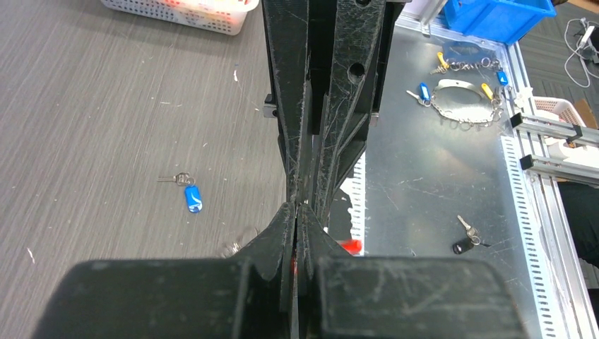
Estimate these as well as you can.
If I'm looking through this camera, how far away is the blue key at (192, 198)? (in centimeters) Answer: roughly 50.2 centimeters
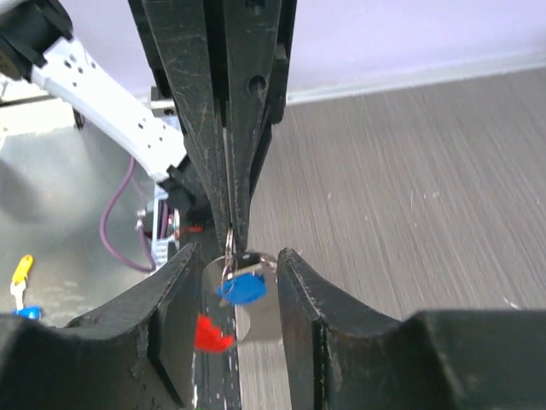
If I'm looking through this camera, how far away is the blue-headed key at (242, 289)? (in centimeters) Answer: roughly 19.1 centimeters
